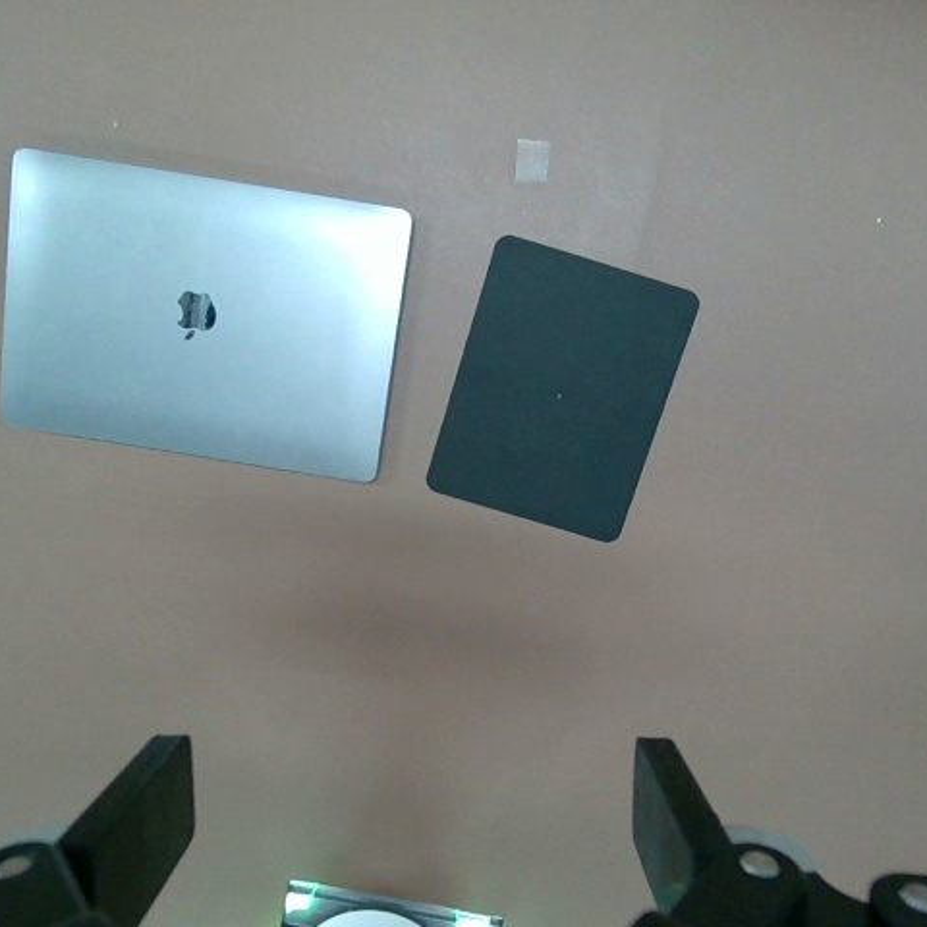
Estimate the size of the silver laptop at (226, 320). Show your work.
Actual size ≈ 30.4 cm
Edge pixels: (7, 285), (394, 347)
Size in the image = √((394 − 7)² + (347 − 285)²) = 392 px
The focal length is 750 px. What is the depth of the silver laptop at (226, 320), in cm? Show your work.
Distance = focal length × actual size ÷ size in the image = 750 × 30.4 ÷ 392 = 58.2 cm
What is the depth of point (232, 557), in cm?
61.7
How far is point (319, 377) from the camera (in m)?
0.579
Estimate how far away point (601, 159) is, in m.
0.557
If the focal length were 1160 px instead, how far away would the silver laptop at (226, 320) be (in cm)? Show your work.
Distance = focal length × actual size ÷ size in the image = 1160 × 30.4 ÷ 392 = 90.0 cm
